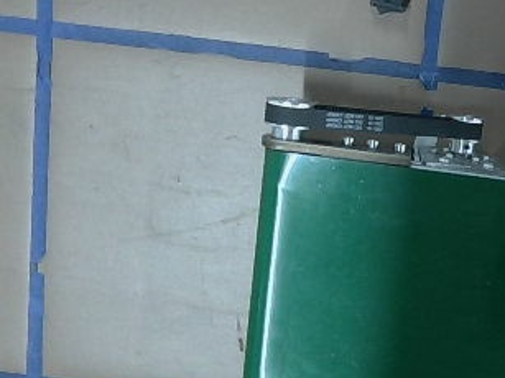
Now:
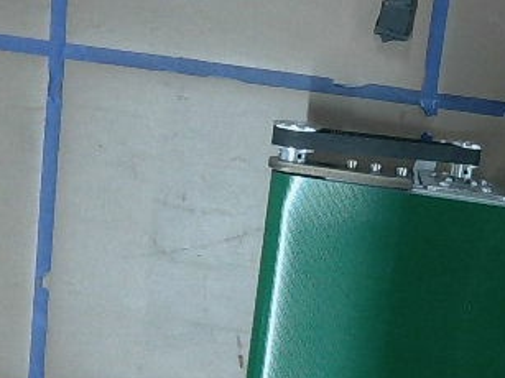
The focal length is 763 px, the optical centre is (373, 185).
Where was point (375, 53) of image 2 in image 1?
[373, 26]
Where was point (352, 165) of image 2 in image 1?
[349, 142]
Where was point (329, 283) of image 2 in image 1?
[327, 264]
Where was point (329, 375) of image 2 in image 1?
[329, 358]
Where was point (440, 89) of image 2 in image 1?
[439, 62]
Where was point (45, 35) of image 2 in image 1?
[32, 13]
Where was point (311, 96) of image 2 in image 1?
[307, 71]
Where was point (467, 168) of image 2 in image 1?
[469, 143]
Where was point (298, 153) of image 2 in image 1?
[292, 130]
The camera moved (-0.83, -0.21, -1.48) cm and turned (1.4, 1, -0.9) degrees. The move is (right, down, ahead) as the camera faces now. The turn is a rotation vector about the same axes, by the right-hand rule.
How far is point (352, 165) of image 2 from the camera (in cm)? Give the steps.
Match in image 1: (349, 142)
Lens distortion: small
Corrected for the turn = (349, 142) rotated by (-1.4, -1, 0.9) degrees = (336, 160)
Disparity in x = 336 - 352 = -16 px
Pixels from centre = 336 - 373 = -37 px
Depth = (focal length * move right - pixels from centre * move ahead) / disparity = (763 * (-0.83) - (-37) * (-1.48)) / (-16) = (-633.29 - 54.76) / (-16) = -688.05 / (-16) = 43.0 cm
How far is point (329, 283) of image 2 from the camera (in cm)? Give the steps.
Match in image 1: (327, 264)
Lens distortion: small
Corrected for the turn = (327, 264) rotated by (-1.4, -1, 0.9) degrees = (312, 282)
Disparity in x = 312 - 329 = -17 px
Pixels from centre = 312 - 373 = -61 px
Depth = (focal length * move right - pixels from centre * move ahead) / disparity = (763 * (-0.83) - (-61) * (-1.48)) / (-17) = (-633.29 - 90.28) / (-17) = -723.57 / (-17) = 42.6 cm
